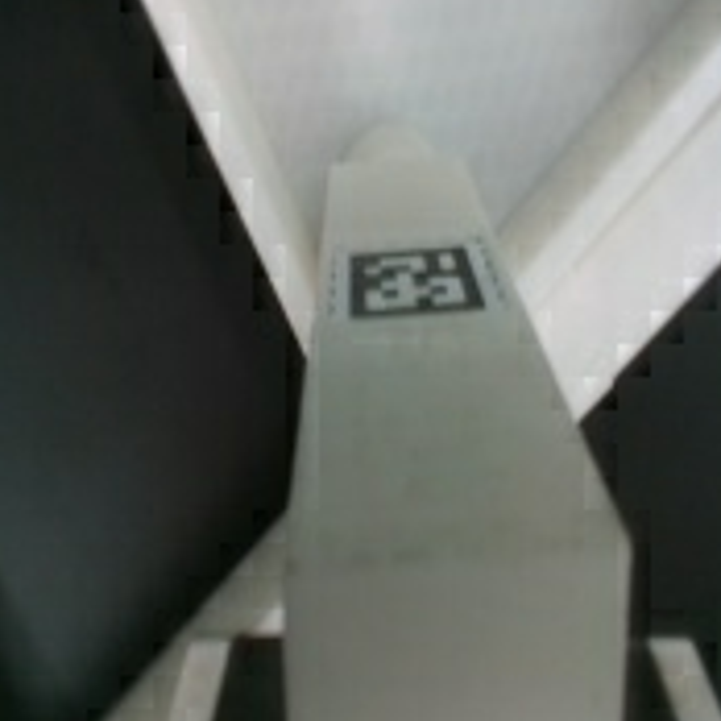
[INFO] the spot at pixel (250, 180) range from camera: 151 mm
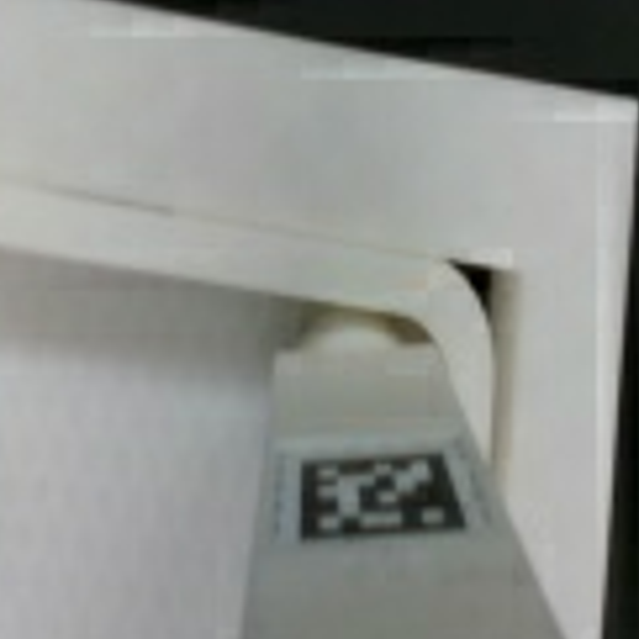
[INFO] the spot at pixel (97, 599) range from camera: 188 mm
